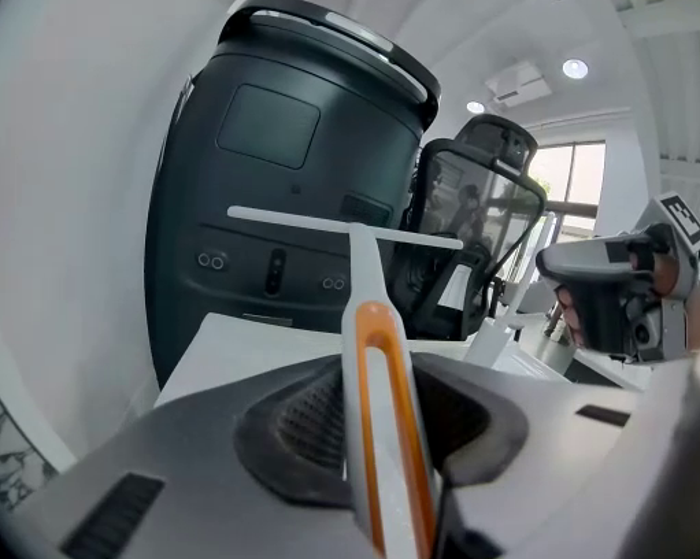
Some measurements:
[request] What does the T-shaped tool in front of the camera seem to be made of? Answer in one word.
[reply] Plastic
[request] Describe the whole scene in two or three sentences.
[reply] A white and orange T-shaped tool is held up in front of the camera, above a grey and black gripper. Behind it are a white surface, a large black machine and a black office chair with a mesh back. The room has white walls, ceiling lights and a window, and another gripper-like device is on the right.
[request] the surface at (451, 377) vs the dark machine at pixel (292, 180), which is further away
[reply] the dark machine at pixel (292, 180)
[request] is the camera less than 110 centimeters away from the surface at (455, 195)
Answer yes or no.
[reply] yes
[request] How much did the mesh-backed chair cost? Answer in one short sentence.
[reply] The photo doesn't show what the chair cost, so I can't tell.
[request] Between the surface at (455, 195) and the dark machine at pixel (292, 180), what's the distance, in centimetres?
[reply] 50 centimeters
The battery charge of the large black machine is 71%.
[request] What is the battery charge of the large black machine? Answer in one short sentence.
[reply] Its battery charge is 71%.
